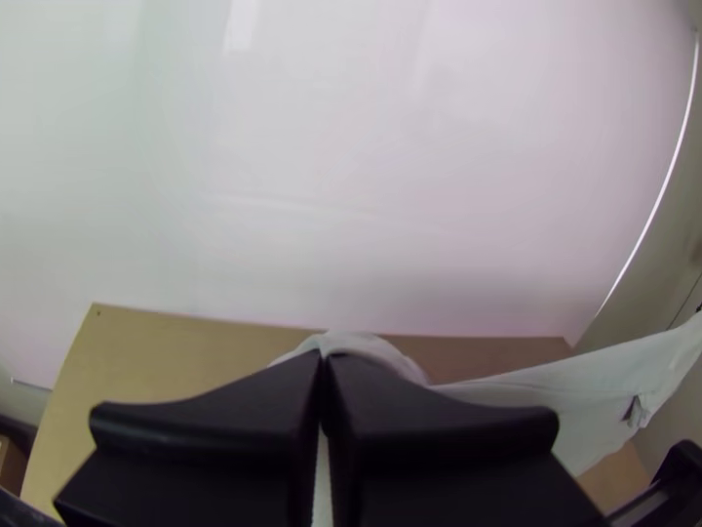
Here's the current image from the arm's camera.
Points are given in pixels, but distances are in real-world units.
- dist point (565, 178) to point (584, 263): 32.0 centimetres
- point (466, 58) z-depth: 43.4 centimetres
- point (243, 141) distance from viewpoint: 43.3 centimetres
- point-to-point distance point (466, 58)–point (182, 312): 65.3 centimetres
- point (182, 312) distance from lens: 56.0 centimetres
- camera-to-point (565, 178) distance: 60.5 centimetres
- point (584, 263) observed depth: 78.2 centimetres
